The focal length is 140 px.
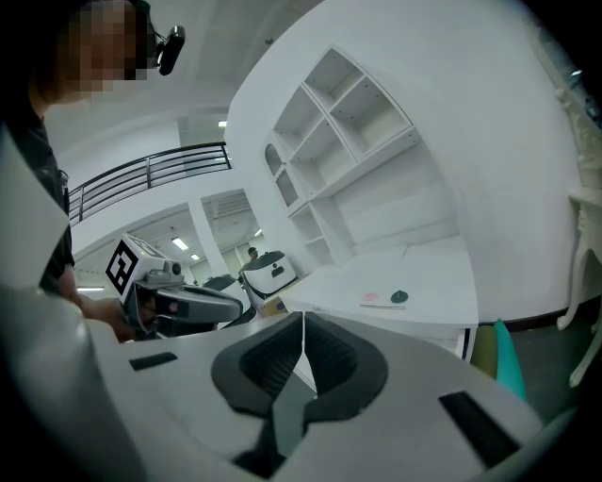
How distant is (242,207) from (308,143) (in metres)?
3.17

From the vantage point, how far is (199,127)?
2.29 m

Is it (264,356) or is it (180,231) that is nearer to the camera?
(264,356)

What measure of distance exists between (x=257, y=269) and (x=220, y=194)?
167.2 centimetres

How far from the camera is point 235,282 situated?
4.298 feet

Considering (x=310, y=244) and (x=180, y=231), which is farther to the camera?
(x=180, y=231)

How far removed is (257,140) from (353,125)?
1.37 metres

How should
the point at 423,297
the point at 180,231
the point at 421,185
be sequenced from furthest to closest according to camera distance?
the point at 180,231
the point at 421,185
the point at 423,297

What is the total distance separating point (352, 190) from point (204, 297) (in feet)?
3.26

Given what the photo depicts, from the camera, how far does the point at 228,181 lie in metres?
2.34

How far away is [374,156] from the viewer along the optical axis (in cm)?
54.5

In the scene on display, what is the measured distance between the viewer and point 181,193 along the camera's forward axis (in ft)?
6.12

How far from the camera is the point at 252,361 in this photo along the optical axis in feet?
0.17

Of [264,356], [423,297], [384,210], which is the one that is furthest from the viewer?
[384,210]

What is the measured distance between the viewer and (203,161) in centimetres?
235.4

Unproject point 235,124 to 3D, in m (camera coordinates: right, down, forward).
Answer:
(-1.135, -1.986, 1.914)

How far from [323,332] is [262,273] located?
1.52m

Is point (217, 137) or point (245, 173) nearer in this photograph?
point (245, 173)

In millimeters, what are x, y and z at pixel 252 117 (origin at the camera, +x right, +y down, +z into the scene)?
(-651, -1628, 1476)

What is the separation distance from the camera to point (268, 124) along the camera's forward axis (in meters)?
1.28

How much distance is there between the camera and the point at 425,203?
0.59m

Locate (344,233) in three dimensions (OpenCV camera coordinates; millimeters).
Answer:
(327, -57, 1042)

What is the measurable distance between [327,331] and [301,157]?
108.2 cm
